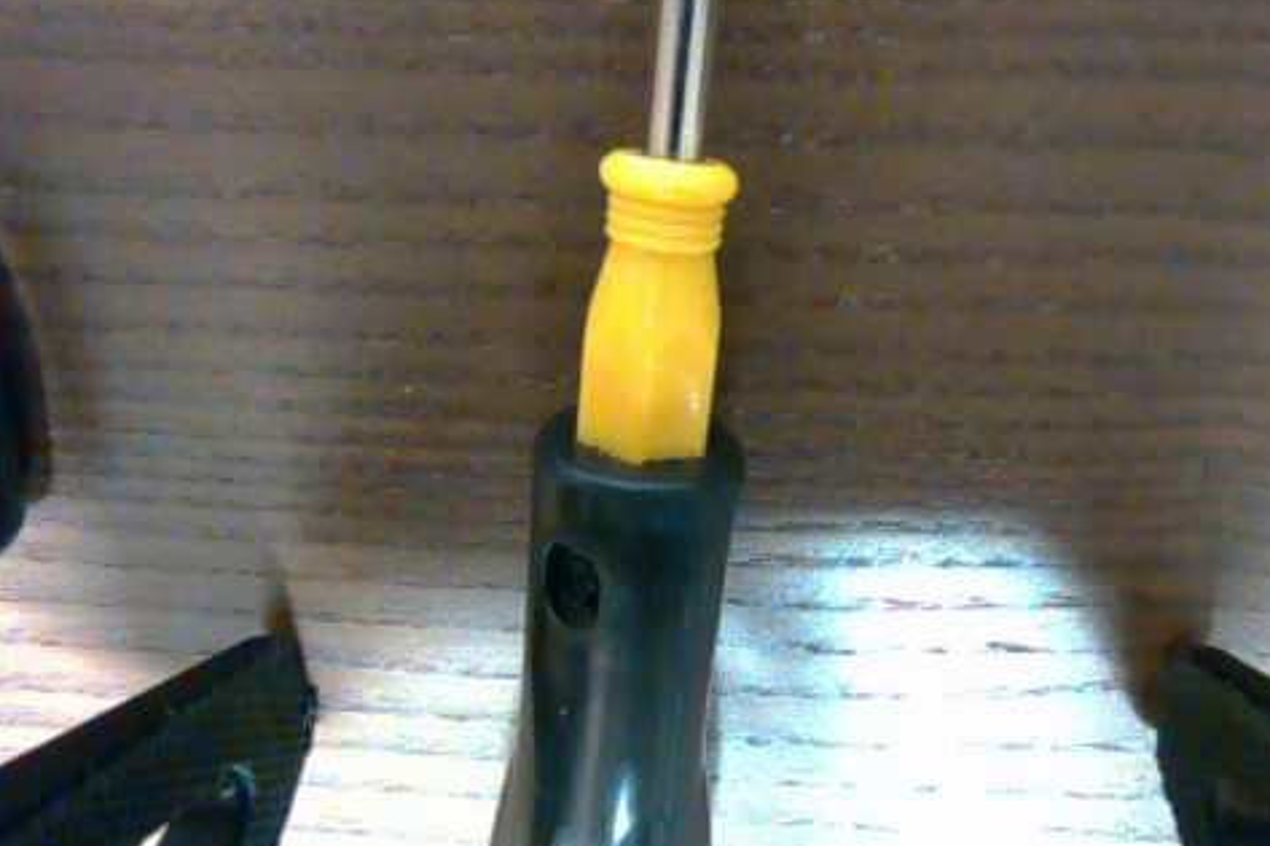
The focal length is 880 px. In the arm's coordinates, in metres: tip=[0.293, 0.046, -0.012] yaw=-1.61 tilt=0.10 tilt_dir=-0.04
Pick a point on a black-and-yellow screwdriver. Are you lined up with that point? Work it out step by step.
Black-and-yellow screwdriver: at (640, 463)
Spot straight below the gripper: (726, 690)
Offset right in the picture ≈ -0.007 m
Offset up in the picture ≈ 0.034 m
Picture right, in the arm's axes = (cos(yaw), sin(yaw)) = (cos(-1.61), sin(-1.61)) = (-0.039, -0.999)
Picture up, in the arm's axes = (-sin(yaw), cos(yaw)) = (0.999, -0.039)
Move = offset right × picture right + offset up × picture up = -0.007 × (-0.039, -0.999) + 0.034 × (0.999, -0.039) = (0.034, 0.006) m
Target = tip + move = (0.293, 0.046) + (0.034, 0.006) = (0.327, 0.052) m
Distance to move = √(0.034² + 0.006²) = 0.035 m
Lined up (within 0.02 m)? 0.035 ≥ 0.02, so no
